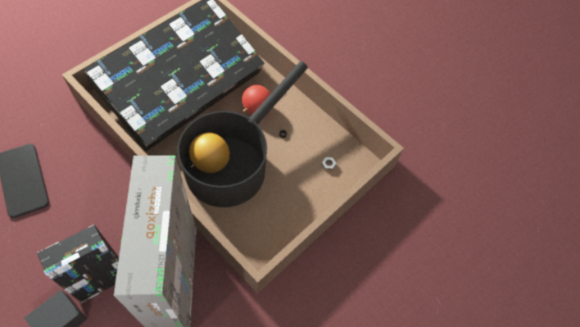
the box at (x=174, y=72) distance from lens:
41.0 in
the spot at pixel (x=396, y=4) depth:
51.5 in
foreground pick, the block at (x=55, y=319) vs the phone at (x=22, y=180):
the block
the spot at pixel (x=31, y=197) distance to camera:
38.2 in
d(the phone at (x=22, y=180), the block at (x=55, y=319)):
12.1 in
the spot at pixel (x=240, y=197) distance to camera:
38.0 in
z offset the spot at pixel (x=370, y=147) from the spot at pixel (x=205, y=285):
5.9 in
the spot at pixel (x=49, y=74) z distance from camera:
44.4 in
